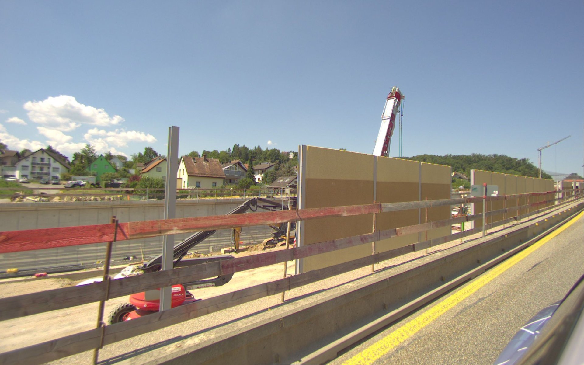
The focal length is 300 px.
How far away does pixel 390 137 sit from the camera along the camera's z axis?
85.8 feet

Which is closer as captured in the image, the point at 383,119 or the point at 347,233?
the point at 347,233

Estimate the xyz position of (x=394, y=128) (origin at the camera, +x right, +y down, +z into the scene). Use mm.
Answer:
(9507, -4318, 26946)

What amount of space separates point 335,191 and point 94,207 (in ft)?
73.1

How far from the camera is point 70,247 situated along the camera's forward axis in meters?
23.7

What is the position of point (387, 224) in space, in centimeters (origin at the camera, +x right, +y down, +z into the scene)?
(509, 222, 1546)

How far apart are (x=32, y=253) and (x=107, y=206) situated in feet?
19.2

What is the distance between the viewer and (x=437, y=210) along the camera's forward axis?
64.5 feet

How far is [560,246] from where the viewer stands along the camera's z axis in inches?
284

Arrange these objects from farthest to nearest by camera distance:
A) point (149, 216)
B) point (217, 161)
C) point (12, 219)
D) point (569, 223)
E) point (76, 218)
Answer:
point (217, 161) > point (149, 216) > point (76, 218) > point (12, 219) > point (569, 223)

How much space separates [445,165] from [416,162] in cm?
423

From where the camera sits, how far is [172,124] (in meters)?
8.10

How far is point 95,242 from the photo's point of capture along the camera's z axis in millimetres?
24832

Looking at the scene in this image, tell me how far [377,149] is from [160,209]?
2067cm

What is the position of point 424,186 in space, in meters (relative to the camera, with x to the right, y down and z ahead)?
(8.33, 0.47, 18.48)

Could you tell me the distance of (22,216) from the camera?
72.9 feet

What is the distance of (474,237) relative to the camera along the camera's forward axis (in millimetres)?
8347

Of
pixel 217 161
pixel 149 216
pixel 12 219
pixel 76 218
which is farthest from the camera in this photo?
pixel 217 161

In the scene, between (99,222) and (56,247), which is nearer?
(56,247)

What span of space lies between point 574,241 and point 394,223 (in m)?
8.36

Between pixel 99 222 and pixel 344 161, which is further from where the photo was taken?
pixel 99 222

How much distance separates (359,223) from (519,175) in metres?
31.7

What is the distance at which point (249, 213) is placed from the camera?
3053 centimetres
